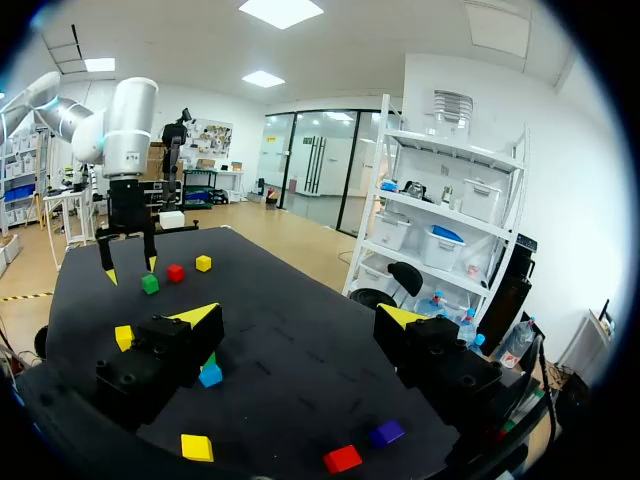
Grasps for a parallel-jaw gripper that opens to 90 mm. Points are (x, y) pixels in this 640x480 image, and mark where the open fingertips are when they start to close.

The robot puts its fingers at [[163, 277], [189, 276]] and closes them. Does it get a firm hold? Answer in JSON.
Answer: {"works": true}

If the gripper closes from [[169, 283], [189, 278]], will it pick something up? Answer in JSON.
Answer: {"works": false, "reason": "slips"}

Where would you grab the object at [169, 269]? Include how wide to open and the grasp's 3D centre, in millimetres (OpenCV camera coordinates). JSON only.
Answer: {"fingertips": [[164, 277], [188, 275]], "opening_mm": 62, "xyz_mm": [-311, 107, 436]}

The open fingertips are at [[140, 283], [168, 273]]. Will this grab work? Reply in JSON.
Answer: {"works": false, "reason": "misses"}

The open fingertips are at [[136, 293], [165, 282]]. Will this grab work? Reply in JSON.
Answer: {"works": true}

